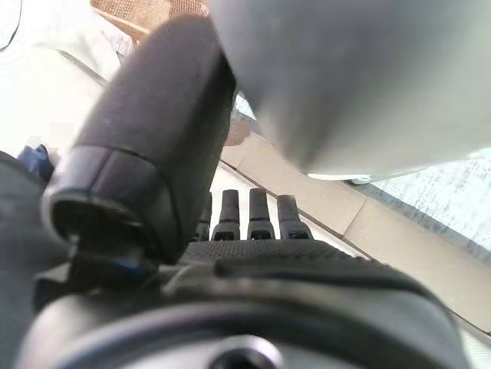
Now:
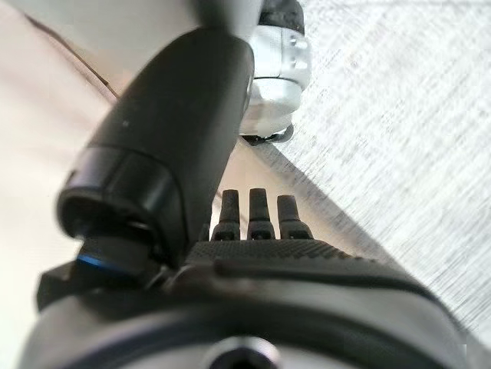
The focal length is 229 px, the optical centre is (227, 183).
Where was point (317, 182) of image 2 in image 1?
[432, 214]
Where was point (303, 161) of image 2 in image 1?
[409, 194]
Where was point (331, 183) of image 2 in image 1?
[449, 212]
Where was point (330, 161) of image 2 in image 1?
[440, 190]
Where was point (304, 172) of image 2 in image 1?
[415, 206]
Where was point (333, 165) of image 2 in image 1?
[445, 193]
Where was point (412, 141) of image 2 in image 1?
out of view
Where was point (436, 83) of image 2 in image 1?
out of view
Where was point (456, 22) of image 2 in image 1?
out of view
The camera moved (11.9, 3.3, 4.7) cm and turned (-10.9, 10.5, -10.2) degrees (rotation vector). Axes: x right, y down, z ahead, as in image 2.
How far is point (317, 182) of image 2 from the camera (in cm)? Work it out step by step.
Same point in image 1: (432, 214)
Lens distortion: small
With the camera's turn undone = (432, 214) rotated by (10.9, -10.5, 10.2) degrees = (360, 197)
Shift in x = 360 − 317 = 43 px
Pixels from centre = 360 − 227 = 133 px
Depth = (focal length × move right − pixels from centre × move ahead) / shift = (229 × 11.9 − 133 × 4.7) / 43 = (2725.1 − 625.1) / 43 = 2100 / 43 = 48.8 cm
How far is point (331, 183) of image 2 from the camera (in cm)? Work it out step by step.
Same point in image 1: (449, 212)
Lens distortion: small
With the camera's turn undone = (449, 212) rotated by (10.9, -10.5, 10.2) degrees = (373, 197)
Shift in x = 373 − 331 = 42 px
Pixels from centre = 373 − 227 = 146 px
Depth = (focal length × move right − pixels from centre × move ahead) / shift = (229 × 11.9 − 146 × 4.7) / 42 = (2725.1 − 686.2) / 42 = 2038.9 / 42 = 48.5 cm
